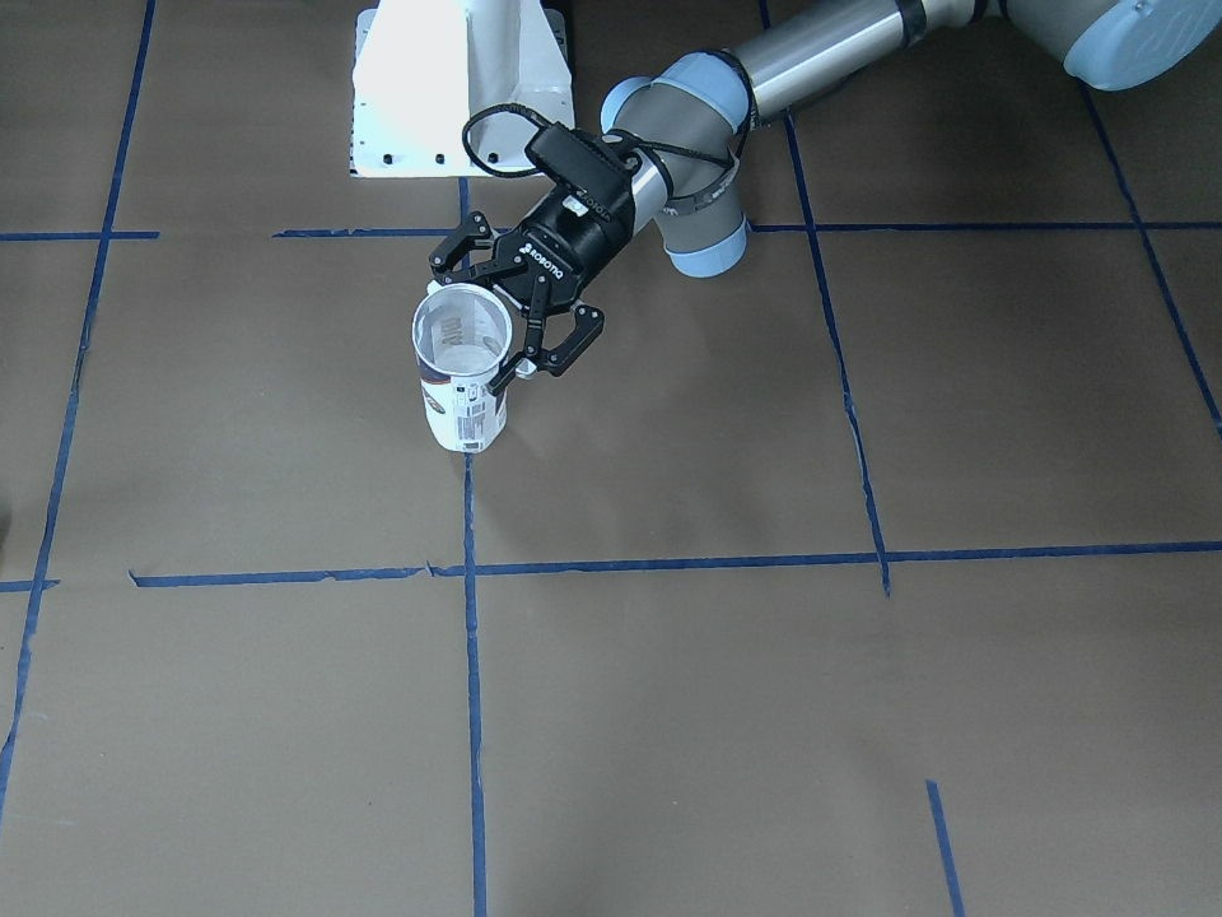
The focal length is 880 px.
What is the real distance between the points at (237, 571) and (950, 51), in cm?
109.0
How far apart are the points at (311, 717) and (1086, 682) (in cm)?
71.0
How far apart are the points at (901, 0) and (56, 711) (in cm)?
99.6
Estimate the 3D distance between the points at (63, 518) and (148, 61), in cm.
59.5
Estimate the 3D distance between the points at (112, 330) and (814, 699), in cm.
79.4
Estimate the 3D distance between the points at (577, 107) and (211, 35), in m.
0.47
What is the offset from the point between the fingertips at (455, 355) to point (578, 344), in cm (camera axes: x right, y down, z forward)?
9.8, -0.8, -0.8
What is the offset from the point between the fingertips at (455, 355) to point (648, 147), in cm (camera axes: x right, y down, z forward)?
15.3, -16.4, -0.5
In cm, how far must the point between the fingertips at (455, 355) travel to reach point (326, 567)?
26.1
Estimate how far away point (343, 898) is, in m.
0.72
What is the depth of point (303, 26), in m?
1.12
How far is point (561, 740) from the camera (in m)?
0.78
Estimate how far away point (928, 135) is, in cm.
108.4
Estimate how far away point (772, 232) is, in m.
1.02
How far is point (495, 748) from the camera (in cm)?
77.3
